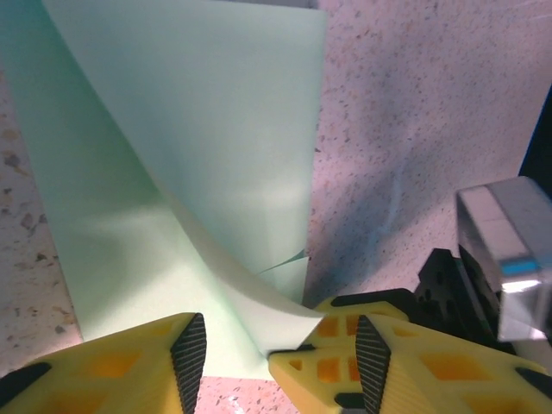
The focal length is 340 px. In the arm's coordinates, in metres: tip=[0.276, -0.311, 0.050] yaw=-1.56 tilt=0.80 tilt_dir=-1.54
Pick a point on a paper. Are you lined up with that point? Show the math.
Paper: at (134, 271)
Going straight down, the gripper lands at: (202, 270)
Error right in the image ≈ -0.022 m
Error up in the image ≈ 0.011 m
Image right, in the arm's axes = (cos(yaw), sin(yaw)) = (cos(-1.56), sin(-1.56)) = (0.011, -1.000)
Image up, in the arm's axes = (-sin(yaw), cos(yaw)) = (1.000, 0.011)
Move = error right * image right + error up * image up = -0.022 * (0.011, -1.000) + 0.011 * (1.000, 0.011) = (0.011, 0.022) m
New position = tip + move = (0.276, -0.311) + (0.011, 0.022) = (0.287, -0.289) m
Length of the move = sqrt(0.011^2 + 0.022^2) = 0.025 m
Lined up (within 0.02 m)? 0.025 >= 0.02, so no
